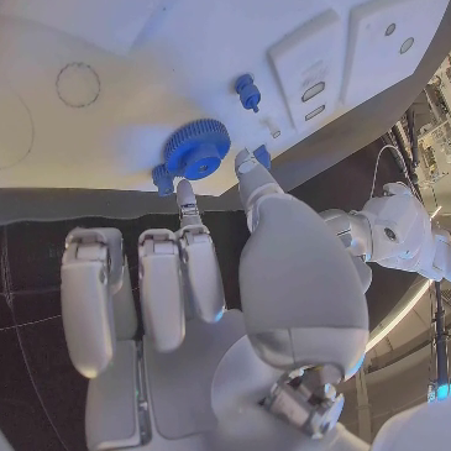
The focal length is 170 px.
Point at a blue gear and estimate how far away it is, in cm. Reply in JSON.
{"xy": [197, 150], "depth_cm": 12.6}
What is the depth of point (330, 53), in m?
0.086
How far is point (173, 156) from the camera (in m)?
0.125
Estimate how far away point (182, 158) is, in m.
0.130
